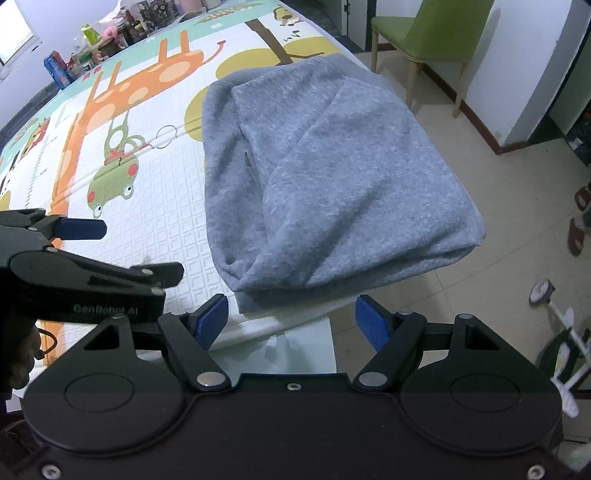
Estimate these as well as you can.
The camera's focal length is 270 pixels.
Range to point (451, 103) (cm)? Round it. 132 centimetres.
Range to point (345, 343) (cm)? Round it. 89 centimetres.
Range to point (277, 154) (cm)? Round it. 23 centimetres.
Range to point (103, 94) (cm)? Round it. 48 centimetres.
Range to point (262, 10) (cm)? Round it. 56 centimetres.
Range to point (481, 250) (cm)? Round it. 98 centimetres.
